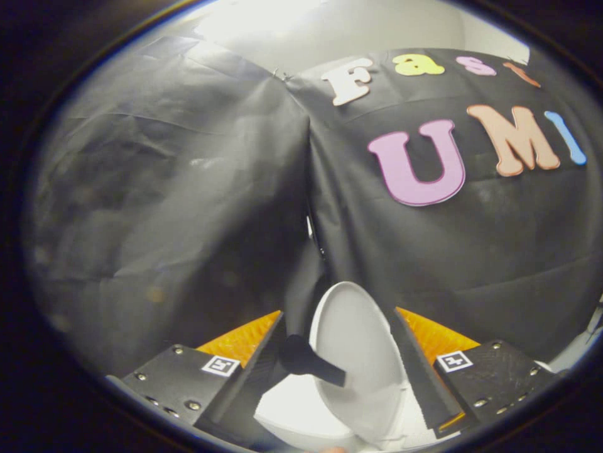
From the lens, the surface at (490, 162) is about 415 millimetres away.
The image puts the surface at (449, 238) at a depth of 516 millimetres.
Of the surface at (249, 160) and the surface at (205, 211), the one farther from the camera is the surface at (249, 160).
Going straight from the surface at (455, 278) to the surface at (490, 162) covers 456 millimetres.
In camera coordinates, the surface at (369, 150) has a depth of 691 millimetres.
The distance separating the surface at (369, 150) and the surface at (441, 317) is roughly 723 millimetres.
From the lens, the surface at (455, 278) is about 485 millimetres away.
